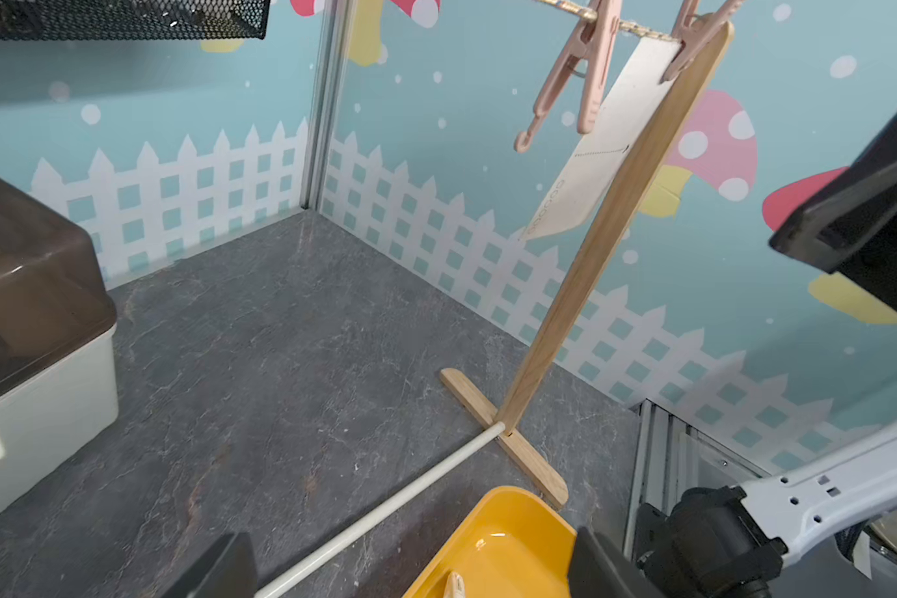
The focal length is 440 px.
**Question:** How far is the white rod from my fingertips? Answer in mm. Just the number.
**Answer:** 389

